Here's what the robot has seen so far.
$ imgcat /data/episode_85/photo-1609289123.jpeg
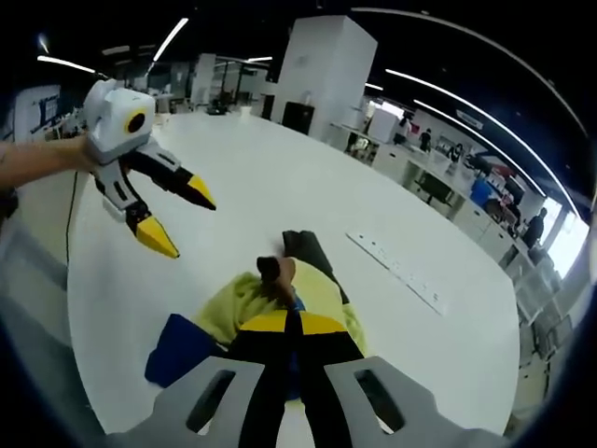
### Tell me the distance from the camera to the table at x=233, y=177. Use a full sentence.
The table at x=233, y=177 has a depth from the camera of 54 centimetres.

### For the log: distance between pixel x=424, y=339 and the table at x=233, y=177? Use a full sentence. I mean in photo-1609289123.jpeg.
Pixel x=424, y=339 and the table at x=233, y=177 sit about 60 centimetres from each other.

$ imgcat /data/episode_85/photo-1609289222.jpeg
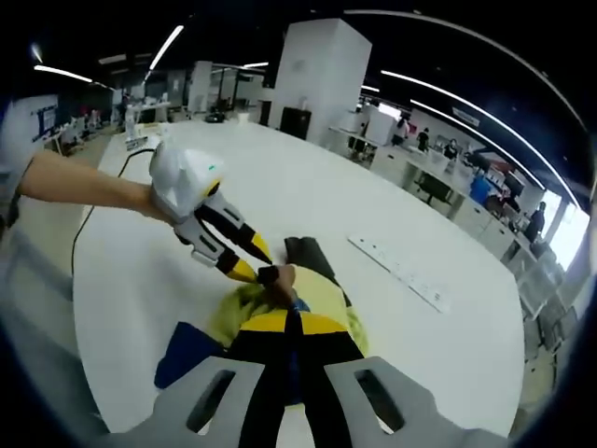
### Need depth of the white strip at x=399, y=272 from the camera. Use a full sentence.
The distance between the lens and the white strip at x=399, y=272 is 38 centimetres.

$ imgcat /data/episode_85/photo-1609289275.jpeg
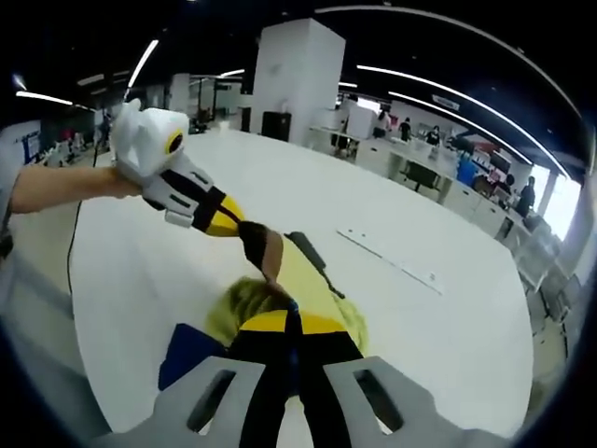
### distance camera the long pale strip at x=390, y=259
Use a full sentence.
Along the camera's viewing axis, the long pale strip at x=390, y=259 is 39 centimetres out.

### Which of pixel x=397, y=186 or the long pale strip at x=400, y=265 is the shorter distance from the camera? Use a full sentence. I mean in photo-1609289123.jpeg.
Comparing pixel x=397, y=186 with the long pale strip at x=400, y=265, the nearer to the camera is the long pale strip at x=400, y=265.

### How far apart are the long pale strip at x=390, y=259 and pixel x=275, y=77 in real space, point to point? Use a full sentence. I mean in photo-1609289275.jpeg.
From the long pale strip at x=390, y=259 to pixel x=275, y=77 it is 317 centimetres.

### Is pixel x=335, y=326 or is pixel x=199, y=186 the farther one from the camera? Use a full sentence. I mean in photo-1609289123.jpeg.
Ranking pixel x=335, y=326 and pixel x=199, y=186 by depth, the farther comes out as pixel x=199, y=186.

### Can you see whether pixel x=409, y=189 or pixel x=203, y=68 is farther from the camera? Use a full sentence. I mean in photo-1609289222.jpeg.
Measured from the camera, the farther of pixel x=409, y=189 and pixel x=203, y=68 is pixel x=203, y=68.

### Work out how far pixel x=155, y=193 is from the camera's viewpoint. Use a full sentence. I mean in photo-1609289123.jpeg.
From the lens, pixel x=155, y=193 is about 40 centimetres away.

